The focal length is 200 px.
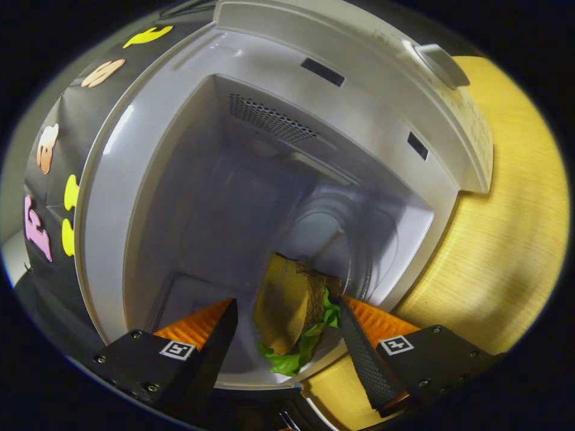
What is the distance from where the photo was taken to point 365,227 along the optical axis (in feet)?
0.554

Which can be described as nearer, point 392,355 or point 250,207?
point 392,355

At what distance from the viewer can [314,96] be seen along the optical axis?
7.1 cm

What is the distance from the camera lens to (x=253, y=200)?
0.293 m

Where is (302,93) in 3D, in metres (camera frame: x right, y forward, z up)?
(0.007, 0.070, 0.062)

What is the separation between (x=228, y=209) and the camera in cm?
28.6

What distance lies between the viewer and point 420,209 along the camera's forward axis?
0.400ft

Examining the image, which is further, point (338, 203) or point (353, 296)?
point (338, 203)

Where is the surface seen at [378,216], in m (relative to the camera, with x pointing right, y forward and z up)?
(0.079, 0.159, 0.000)

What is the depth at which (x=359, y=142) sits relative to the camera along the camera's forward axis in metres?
0.085

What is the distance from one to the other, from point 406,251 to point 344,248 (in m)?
0.067

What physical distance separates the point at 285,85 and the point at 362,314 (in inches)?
5.88

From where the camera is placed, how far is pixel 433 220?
0.113 metres

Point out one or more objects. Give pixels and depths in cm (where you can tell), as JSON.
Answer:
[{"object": "turntable", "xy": [351, 239], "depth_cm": 17.9}, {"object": "microwave", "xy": [279, 161]}, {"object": "sandwich", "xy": [291, 308]}, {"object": "desk", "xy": [501, 239]}]

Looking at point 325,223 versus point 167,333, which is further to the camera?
point 325,223

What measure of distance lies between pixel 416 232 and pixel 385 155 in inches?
2.83

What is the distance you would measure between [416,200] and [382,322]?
0.094 m

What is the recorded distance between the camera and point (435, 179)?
10.4 centimetres
